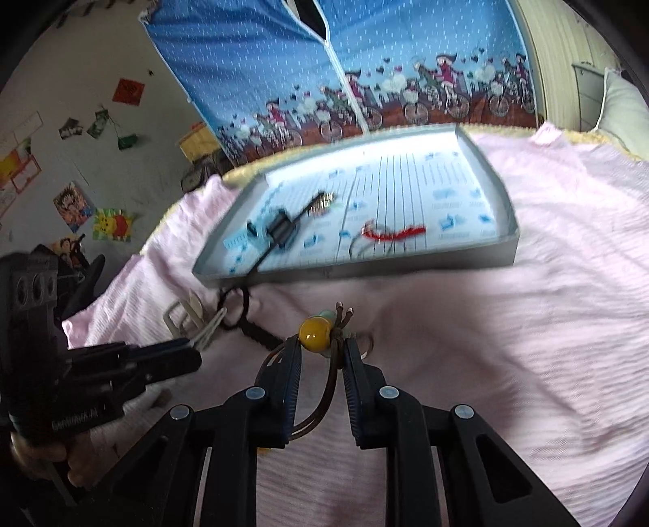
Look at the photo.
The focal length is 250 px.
Prompt: Grasp planning: width of the yellow bead near column 314, row 332?
Response: ~1.5 centimetres.

